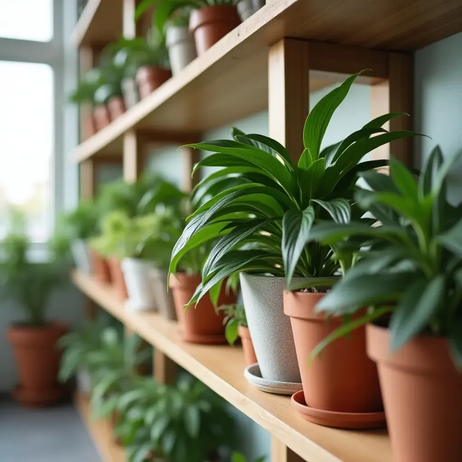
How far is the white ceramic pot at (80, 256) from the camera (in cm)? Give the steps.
Edges: (79, 239), (84, 273)
True size ≈ 16.1 cm
Apparent size = sqrt((84 - 79)^2 + (273 - 239)^2) = 34 px
Focal length ≈ 580 px
Depth = focal length * true size / apparent size = 580 * 16.1 / 34 = 274.6 cm
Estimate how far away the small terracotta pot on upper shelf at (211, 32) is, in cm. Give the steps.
Edges: (190, 31), (237, 13)
True size ≈ 11.5 cm
Apparent size = sqrt((237 - 190)^2 + (31 - 13)^2) = 50 px
Depth = focal length * true size / apparent size = 580 * 11.5 / 50 = 133.4 cm
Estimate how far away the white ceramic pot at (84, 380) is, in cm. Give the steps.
Edges: (83, 369), (85, 394)
True size ≈ 13.8 cm
Apparent size = sqrt((85 - 83)^2 + (394 - 369)^2) = 25 px
Depth = focal length * true size / apparent size = 580 * 13.8 / 25 = 320.2 cm
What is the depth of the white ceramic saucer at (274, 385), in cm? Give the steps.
Edges: (244, 369), (295, 392)
True size ≈ 8.3 cm
Apparent size = sqrt((295 - 244)^2 + (392 - 369)^2) = 56 px
Depth = focal length * true size / apparent size = 580 * 8.3 / 56 = 86.0 cm
